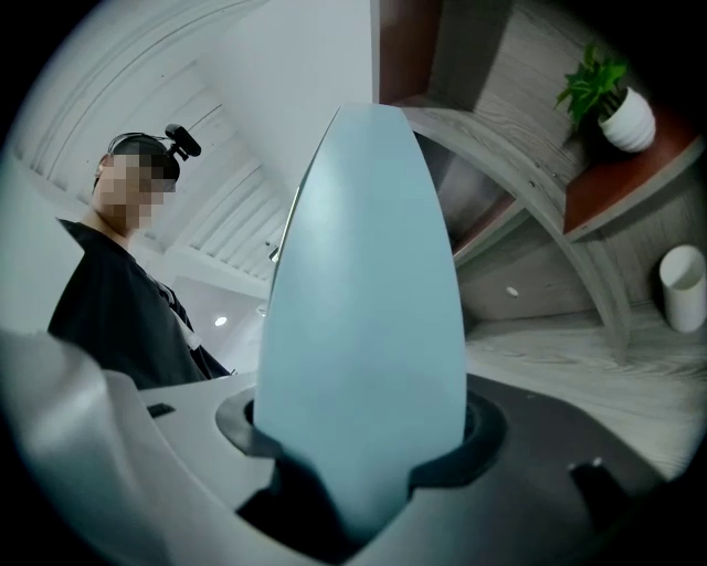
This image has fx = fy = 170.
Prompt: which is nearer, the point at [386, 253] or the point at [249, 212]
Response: the point at [386, 253]

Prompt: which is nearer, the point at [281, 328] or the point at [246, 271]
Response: the point at [281, 328]

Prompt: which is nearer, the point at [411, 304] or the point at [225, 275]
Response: the point at [411, 304]

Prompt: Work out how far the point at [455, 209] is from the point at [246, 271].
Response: ~116.5 in

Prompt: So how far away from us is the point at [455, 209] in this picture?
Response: ~14.2 in

